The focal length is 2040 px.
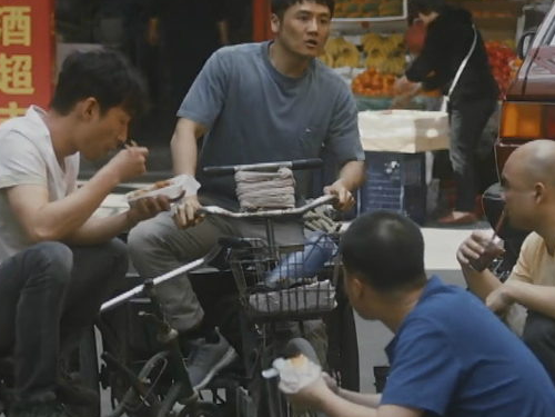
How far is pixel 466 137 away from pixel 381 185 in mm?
707

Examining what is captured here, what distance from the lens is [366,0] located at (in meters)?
14.8

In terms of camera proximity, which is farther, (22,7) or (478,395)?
(22,7)

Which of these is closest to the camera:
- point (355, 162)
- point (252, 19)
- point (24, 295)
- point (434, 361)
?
point (434, 361)

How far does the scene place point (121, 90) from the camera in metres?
6.19

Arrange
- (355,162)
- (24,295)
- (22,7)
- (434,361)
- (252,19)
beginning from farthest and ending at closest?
1. (252,19)
2. (22,7)
3. (355,162)
4. (24,295)
5. (434,361)

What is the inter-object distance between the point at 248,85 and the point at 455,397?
262 centimetres

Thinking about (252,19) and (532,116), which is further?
(252,19)

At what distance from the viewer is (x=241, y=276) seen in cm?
627

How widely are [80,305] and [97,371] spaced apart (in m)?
0.25

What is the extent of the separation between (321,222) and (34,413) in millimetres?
1110

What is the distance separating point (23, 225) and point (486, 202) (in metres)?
3.01

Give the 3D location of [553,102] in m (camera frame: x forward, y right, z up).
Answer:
(8.37, 1.13, 0.43)

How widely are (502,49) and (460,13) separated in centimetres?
85

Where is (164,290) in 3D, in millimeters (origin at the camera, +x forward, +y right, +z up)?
(6696, -370, -270)

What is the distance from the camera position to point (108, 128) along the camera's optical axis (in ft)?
20.4

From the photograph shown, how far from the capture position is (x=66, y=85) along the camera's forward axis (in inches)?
246

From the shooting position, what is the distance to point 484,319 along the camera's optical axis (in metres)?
4.96

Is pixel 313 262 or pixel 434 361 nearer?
pixel 434 361

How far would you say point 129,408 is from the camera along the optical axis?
19.2ft

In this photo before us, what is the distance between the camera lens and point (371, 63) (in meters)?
14.7

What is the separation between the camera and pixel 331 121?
741cm

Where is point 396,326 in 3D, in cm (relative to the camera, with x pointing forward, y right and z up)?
(505, 30, -29)
